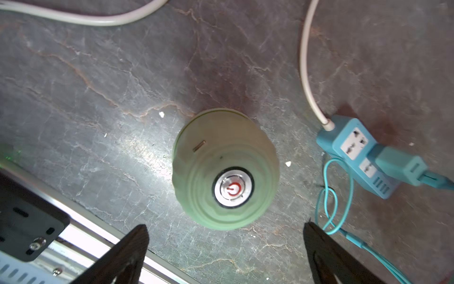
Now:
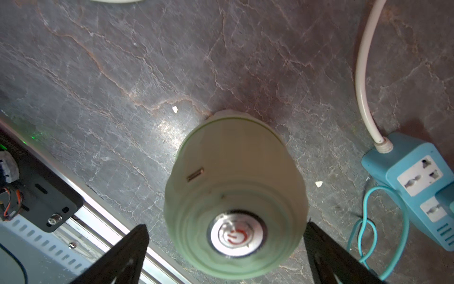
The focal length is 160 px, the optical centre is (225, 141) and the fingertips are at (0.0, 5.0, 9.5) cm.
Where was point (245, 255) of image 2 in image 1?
[240, 204]
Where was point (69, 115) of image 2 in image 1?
[53, 130]
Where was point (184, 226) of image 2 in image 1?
[194, 188]
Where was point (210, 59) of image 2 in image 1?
[189, 69]
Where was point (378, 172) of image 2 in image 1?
[328, 146]
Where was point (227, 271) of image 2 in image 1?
[229, 220]
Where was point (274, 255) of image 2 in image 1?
[261, 199]
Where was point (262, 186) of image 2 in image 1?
[247, 147]
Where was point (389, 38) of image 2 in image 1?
[318, 47]
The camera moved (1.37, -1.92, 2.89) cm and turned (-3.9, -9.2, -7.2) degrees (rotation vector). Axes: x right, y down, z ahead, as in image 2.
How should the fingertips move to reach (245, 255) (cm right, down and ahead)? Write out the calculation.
In image 1: (240, 204)
Lens distortion: small
With the camera's turn undone = (240, 204) rotated by (3.9, 9.2, 7.2) degrees = (258, 196)
Shift in y = 196 - 255 = -59 px
Pixels from centre = 196 - 141 = 55 px
Depth = (focal length × move down - pixels from centre × move ahead) / shift = (160 × (-1.92) - 55 × 2.89) / (-59) = (-307.2 - 158.95) / (-59) = -466.15 / (-59) = 7.9 cm
Right of the camera ≈ 1.0 cm
Down from the camera ≈ 5.3 cm
From the fingertips = (right, down, depth) - fingertips = (1.0, 5.3, 7.9) - (0.0, 5.0, 9.5) = (1.0, 0.3, -1.6) cm
Between the fingers? yes
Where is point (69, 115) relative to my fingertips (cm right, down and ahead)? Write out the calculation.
In image 1: (53, 130)
Lens distortion: small
With the camera's turn undone = (53, 130) rotated by (3.9, 9.2, 7.2) degrees = (102, 104)
Shift in x = 102 - 69 = 33 px
Pixels from centre = 102 - 225 = -123 px
Depth = (focal length × move right - pixels from centre × move ahead) / shift = (160 × 1.37 - (-123) × 2.89) / 33 = (219.2 - (-355.47)) / 33 = 574.67 / 33 = 17.4 cm
Right of the camera ≈ -17.1 cm
Down from the camera ≈ -2.7 cm
From the fingertips = (right, down, depth) - fingertips = (-17.1, -2.7, 17.4) - (0.0, 5.0, 9.5) = (-17.1, -7.7, 7.9) cm
Between the fingers? no
